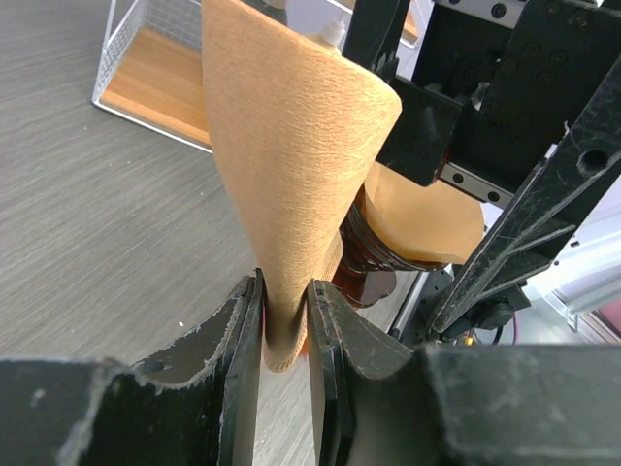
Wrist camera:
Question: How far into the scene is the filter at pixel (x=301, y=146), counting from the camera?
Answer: 10.4 cm

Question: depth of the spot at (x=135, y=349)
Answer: 37.6 cm

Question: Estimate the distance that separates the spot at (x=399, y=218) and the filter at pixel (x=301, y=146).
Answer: 21.8 cm

